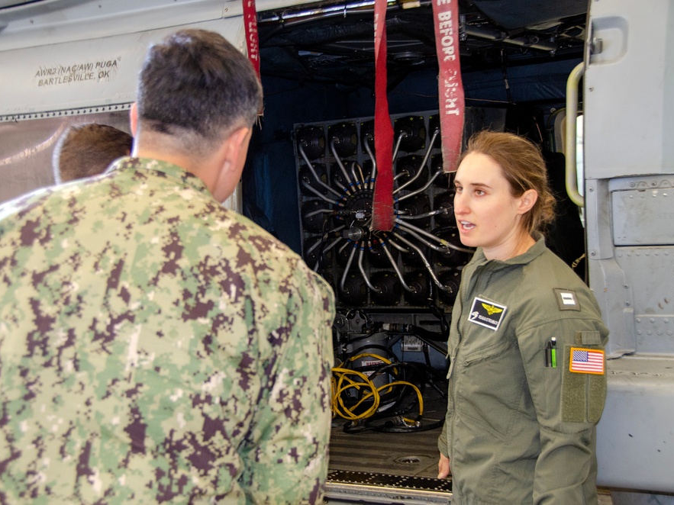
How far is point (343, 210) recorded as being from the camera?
18.6 ft

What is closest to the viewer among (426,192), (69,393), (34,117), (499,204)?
(69,393)

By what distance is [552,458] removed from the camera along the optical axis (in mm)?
1818

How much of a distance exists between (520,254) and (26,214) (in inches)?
54.3

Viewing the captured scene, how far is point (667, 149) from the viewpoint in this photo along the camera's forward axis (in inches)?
103

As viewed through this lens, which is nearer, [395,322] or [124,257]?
[124,257]

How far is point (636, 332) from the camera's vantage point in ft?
8.88

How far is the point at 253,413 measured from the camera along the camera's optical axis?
1.25m

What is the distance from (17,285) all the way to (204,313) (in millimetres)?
324

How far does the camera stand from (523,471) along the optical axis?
1943 millimetres

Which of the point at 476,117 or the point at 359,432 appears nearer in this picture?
the point at 359,432

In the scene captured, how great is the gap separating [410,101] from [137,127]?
18.5 feet

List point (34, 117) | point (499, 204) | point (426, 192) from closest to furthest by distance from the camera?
point (499, 204)
point (34, 117)
point (426, 192)

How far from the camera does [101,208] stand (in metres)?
1.23

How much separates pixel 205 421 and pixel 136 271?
28cm

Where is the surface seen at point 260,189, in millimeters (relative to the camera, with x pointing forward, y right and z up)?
(5838, -632, 521)

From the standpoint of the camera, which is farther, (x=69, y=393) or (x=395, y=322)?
(x=395, y=322)

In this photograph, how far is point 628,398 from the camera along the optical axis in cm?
253

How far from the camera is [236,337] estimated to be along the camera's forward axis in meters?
1.20

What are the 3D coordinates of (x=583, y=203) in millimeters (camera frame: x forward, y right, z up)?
(2811, 975, 195)

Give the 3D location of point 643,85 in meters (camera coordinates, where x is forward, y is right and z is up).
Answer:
(2.65, 1.14, 0.62)

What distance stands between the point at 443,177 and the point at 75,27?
9.26 feet

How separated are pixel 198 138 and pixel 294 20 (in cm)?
254
